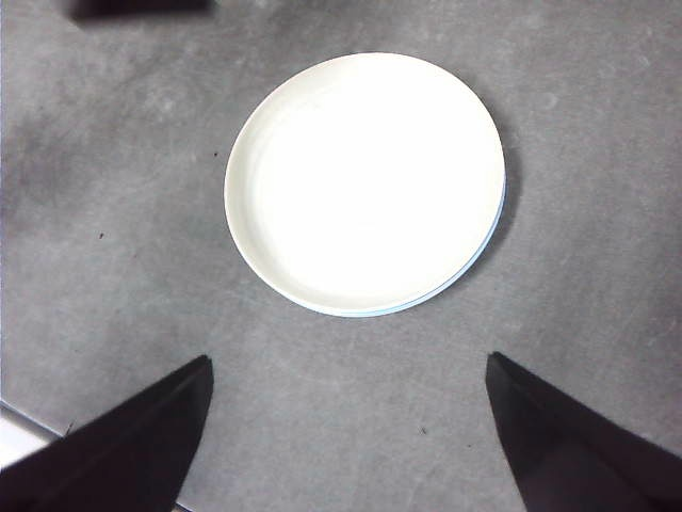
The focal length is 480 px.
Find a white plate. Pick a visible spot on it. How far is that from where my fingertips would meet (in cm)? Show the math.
Where the fingertips would meet: pixel (353, 370), depth ≈ 12.3 cm
White plate: pixel (366, 175), depth ≈ 37.6 cm
Forward = object depth - fingertip depth = 37.6 - 12.3 = 25.3 cm
Right of the fingertips ≈ 1.2 cm
Down from the fingertips ≈ -9.2 cm
Distance = sqrt(forward^2 + right^2 + down^2) = sqrt(25.3^2 + 1.2^2 + (-9.2)^2) = 26.9 cm
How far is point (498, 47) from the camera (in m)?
0.397
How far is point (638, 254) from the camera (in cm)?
31.8
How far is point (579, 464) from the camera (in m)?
0.082
